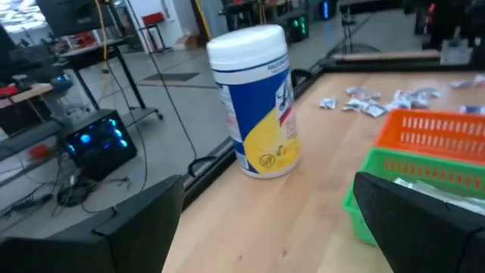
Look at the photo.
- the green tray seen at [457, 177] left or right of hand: right
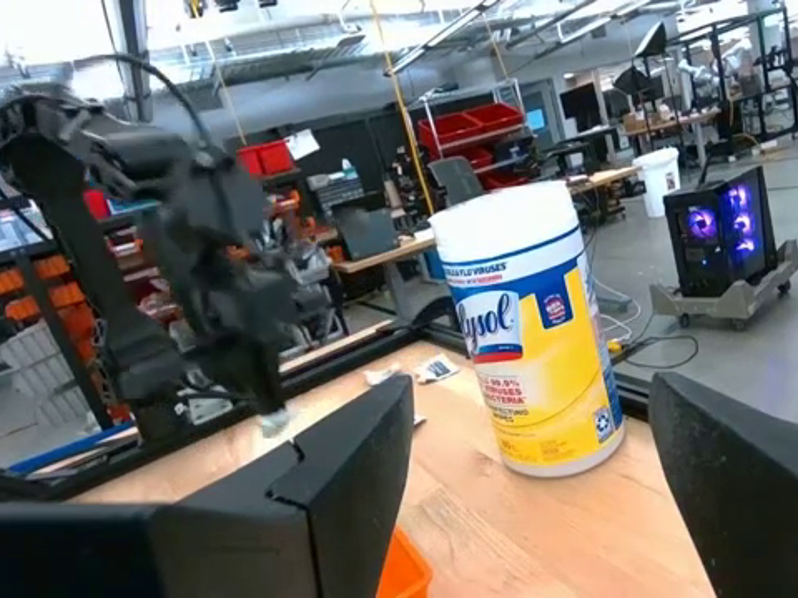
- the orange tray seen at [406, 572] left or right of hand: left
